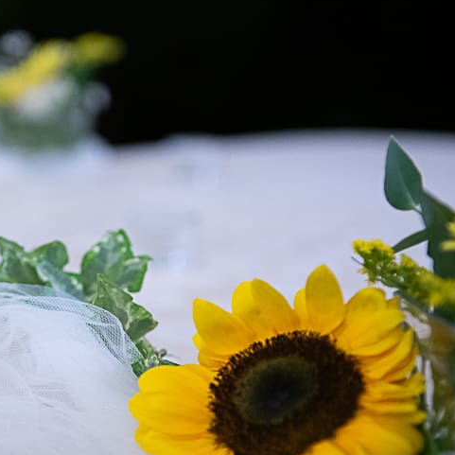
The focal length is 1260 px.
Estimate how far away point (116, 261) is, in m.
0.57
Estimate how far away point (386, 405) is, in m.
0.47
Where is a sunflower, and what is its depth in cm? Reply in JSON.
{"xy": [286, 402], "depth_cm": 48.2}
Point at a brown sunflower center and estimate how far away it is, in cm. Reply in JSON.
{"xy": [283, 397], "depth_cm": 48.3}
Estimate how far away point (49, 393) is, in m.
0.53
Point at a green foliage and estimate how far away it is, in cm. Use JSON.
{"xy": [83, 285], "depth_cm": 57.6}
